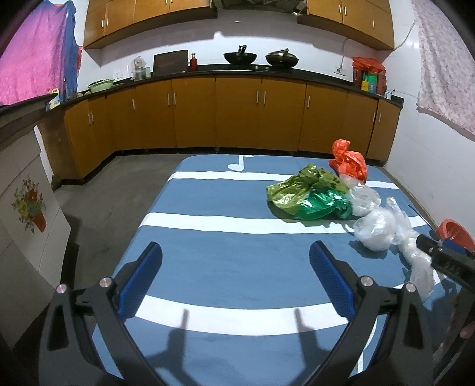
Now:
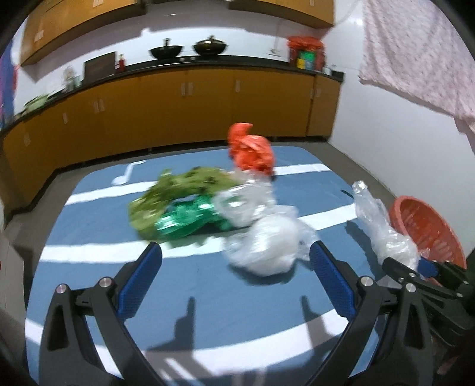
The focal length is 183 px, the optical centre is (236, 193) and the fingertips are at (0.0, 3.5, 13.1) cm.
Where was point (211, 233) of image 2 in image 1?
[332, 220]
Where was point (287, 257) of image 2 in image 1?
[391, 237]
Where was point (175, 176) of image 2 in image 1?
[318, 171]
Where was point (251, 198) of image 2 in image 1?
[368, 195]
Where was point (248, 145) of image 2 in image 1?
[351, 158]
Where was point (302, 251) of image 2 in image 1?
[396, 238]
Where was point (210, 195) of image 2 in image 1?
[337, 190]
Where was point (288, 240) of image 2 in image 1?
[393, 227]
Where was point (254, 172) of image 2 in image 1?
[356, 180]
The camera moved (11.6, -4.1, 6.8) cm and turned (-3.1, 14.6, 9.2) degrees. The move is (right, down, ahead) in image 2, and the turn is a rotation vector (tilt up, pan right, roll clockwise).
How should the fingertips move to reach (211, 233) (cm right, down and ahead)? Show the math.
In image 1: (332, 220)
Lens distortion: too large to triangulate
Estimated depth ≈ 21.9 cm
Right of the camera ≈ -3.1 cm
Down from the camera ≈ 4.9 cm
From the fingertips = (right, down, depth) − fingertips = (-3.1, 4.9, 21.9) − (0.0, 3.5, 13.1) = (-3.1, 1.4, 8.8) cm
Would the fingertips close on that exact spot? no
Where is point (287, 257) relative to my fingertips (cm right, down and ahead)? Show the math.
In image 1: (391, 237)
Lens distortion: significant, but it mostly cancels in the depth
With the camera's turn undone = (391, 237) rotated by (3.1, -14.6, -9.2) degrees = (327, 203)
Parallax in y = 203 − 257 = -54 px
Pixels from centre = 203 − 193 = 10 px
Depth = (focal length × move down − pixels from centre × move ahead) ÷ parallax = (183 × (-4.1) − 10 × 6.8) ÷ (-54) = (-750.3 − 68) ÷ (-54) = -818.3 ÷ (-54) = 15.2 cm
Right of the camera ≈ 4.5 cm
Down from the camera ≈ 5.7 cm
From the fingertips = (right, down, depth) − fingertips = (4.5, 5.7, 15.2) − (0.0, 3.5, 13.1) = (4.5, 2.2, 2.1) cm
Would the fingertips close on that exact spot? no
